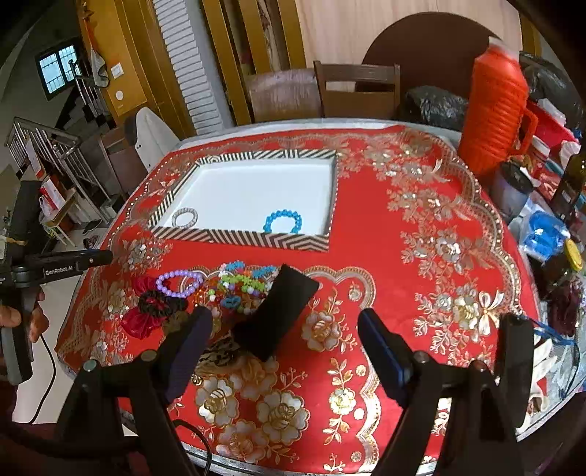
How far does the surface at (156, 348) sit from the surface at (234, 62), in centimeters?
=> 121.2 cm
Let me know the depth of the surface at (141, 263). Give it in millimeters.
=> I'd say 357 mm.
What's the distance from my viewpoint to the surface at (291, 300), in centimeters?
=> Roughly 24.6 cm.
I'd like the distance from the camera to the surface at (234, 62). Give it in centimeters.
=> I'd estimate 80.6 cm.
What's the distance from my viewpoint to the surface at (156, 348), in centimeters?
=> 25.5 cm or so.
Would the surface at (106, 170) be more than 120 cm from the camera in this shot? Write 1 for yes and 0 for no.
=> 1
